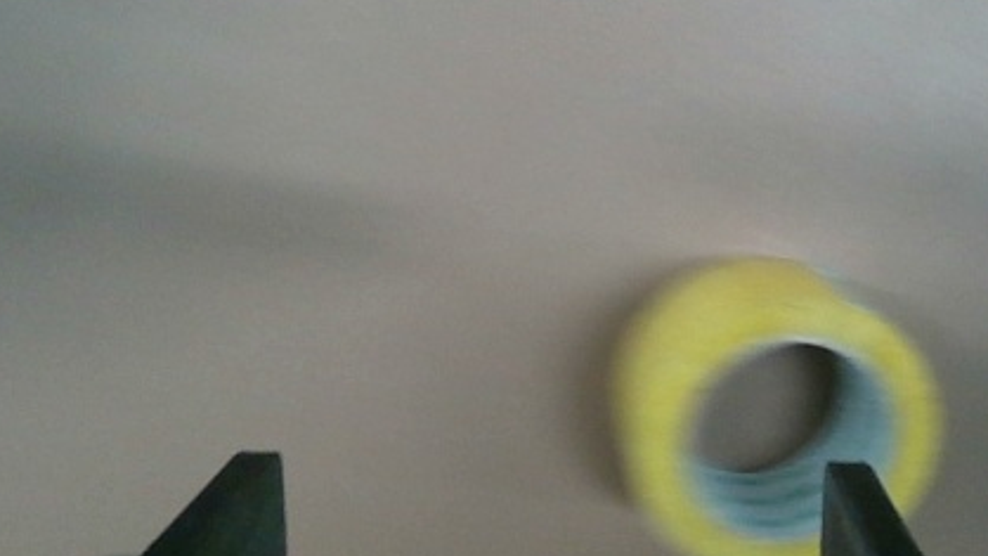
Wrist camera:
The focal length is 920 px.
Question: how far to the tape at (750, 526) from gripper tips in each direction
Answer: Right: 6.2 cm, then down: 9.0 cm, then forward: 17.3 cm

